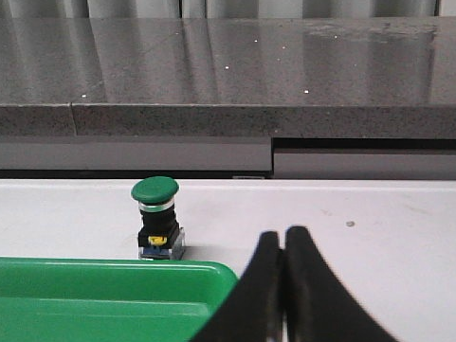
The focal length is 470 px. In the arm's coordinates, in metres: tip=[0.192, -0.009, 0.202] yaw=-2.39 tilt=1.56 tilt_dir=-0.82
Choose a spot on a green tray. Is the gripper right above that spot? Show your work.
Green tray: pixel (56, 315)
Going straight down, the gripper lands: below the image
Offset right in the image ≈ -0.179 m
Offset up in the image ≈ 0.189 m
Image right, in the arm's axes = (cos(yaw), sin(yaw)) = (cos(-2.39), sin(-2.39)) = (-0.731, -0.683)
Image up, in the arm's axes = (-sin(yaw), cos(yaw)) = (0.683, -0.731)
Move = offset right × image right + offset up × image up = -0.179 × (-0.731, -0.683) + 0.189 × (0.683, -0.731) = (0.260, -0.016) m
Target = tip + move = (0.192, -0.009) + (0.260, -0.016) = (0.452, -0.025) m
Length of the move = √(0.260² + (-0.016)²) = 0.260 m
Lined up (within 0.02 m)? 0.260 ≥ 0.02, so no
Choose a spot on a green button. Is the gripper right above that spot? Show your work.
Green button: pixel (155, 189)
Going straight down, the gripper lands: below the image
Offset right in the image ≈ -0.111 m
Offset up in the image ≈ 0.249 m
Image right, in the arm's axes = (cos(yaw), sin(yaw)) = (cos(-2.39), sin(-2.39)) = (-0.731, -0.683)
Image up, in the arm's axes = (-sin(yaw), cos(yaw)) = (0.683, -0.731)
Move = offset right × image right + offset up × image up = -0.111 × (-0.731, -0.683) + 0.249 × (0.683, -0.731) = (0.251, -0.106) m
Target = tip + move = (0.192, -0.009) + (0.251, -0.106) = (0.443, -0.115) m
Length of the move = √(0.251² + (-0.106)²) = 0.272 m
Lined up (within 0.02 m)? 0.272 ≥ 0.02, so no
